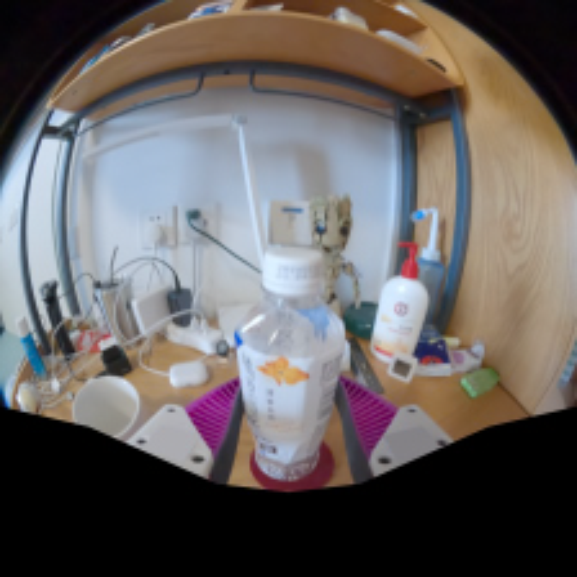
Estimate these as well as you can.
Operator: Guess how far the point @ (x=400, y=307) is from the lens. (in millimeters) No need to be exact. Digits only.
Robot: 299
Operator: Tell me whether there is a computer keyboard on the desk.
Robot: No, there is no keyboard visible on the desk.
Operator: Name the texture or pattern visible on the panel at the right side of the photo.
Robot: Wavy wood grain
Operator: Range to point (x=191, y=168)? (in millimeters) No need to be exact. Digits only.
Robot: 375
Operator: Distance, the point @ (x=400, y=307) to the white power strip @ (x=197, y=333)? (in millimeters) No need to be exact. Digits only.
Robot: 326
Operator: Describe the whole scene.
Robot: A gripper with purple ridged fingers is positioned around a clear plastic bottle with a white cap on a cluttered wooden desk. Cables, chargers and a white cup sit to the left, while a figurine, a white pump bottle with a red top and other small items are behind and to the right. A wooden shelf on a dark metal frame runs overhead against a white wall.
